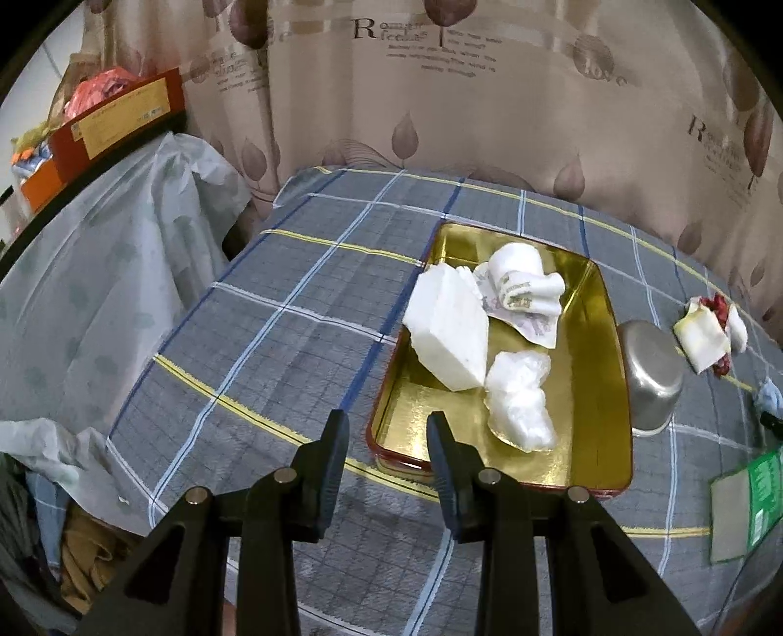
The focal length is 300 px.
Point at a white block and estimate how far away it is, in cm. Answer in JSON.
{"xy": [447, 321], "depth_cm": 19.1}
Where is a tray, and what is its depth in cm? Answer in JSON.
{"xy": [586, 389], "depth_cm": 21.5}
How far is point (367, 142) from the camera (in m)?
0.465
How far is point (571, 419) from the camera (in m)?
0.204
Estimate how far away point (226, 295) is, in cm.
29.3
